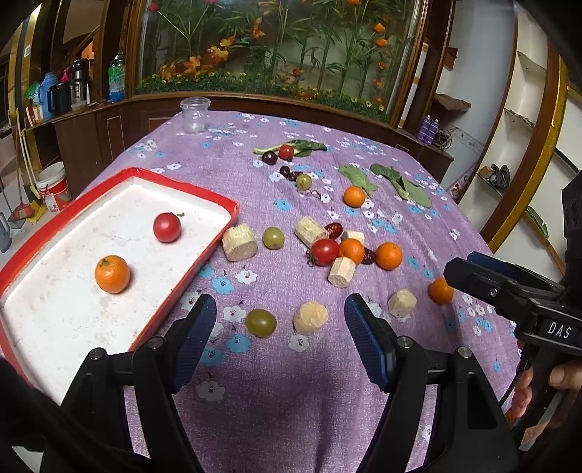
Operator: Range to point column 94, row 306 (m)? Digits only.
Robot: 0.146
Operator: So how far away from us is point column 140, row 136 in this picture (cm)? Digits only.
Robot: 115.8
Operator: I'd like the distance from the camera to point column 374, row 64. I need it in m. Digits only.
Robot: 1.076
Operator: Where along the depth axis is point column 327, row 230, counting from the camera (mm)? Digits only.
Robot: 273
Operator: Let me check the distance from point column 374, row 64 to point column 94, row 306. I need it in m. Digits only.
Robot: 1.751
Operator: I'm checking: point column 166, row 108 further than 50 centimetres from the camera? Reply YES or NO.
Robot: YES
